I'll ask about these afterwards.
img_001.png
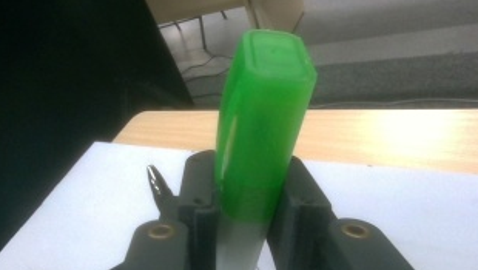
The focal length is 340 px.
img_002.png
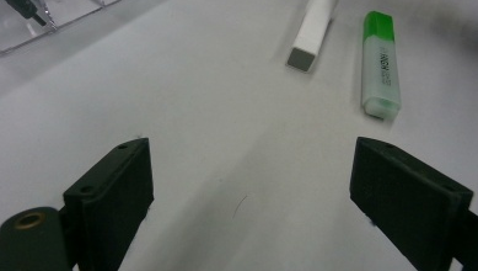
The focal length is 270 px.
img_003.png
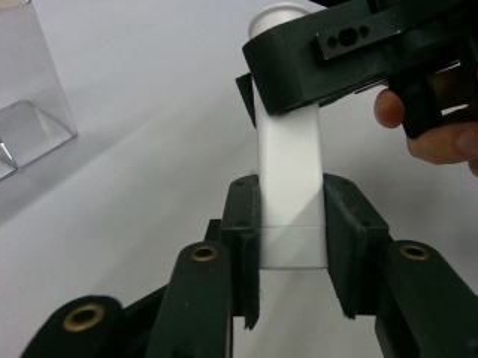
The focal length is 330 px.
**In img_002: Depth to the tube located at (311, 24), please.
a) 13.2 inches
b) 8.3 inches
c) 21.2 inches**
b

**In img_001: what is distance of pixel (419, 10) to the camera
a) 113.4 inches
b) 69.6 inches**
b

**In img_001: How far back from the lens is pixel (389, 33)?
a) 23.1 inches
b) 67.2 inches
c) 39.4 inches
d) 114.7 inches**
b

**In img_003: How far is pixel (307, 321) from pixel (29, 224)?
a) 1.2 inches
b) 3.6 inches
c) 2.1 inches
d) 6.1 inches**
d

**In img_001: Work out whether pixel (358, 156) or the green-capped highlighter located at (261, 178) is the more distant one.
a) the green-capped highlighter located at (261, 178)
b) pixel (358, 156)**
b

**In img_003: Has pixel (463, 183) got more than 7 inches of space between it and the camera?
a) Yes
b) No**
a

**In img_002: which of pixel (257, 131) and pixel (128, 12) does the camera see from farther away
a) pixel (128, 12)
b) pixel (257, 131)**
a

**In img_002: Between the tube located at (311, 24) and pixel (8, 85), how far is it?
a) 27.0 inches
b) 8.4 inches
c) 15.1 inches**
b

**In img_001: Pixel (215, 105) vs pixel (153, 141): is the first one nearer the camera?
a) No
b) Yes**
a

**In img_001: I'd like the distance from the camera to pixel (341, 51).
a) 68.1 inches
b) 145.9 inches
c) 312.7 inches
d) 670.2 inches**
a

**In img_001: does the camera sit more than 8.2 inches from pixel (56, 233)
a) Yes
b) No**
a

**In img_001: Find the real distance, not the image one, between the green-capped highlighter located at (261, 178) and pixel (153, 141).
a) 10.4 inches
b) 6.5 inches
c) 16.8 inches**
c

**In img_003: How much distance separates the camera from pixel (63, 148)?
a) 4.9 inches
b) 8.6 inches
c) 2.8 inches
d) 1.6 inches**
b

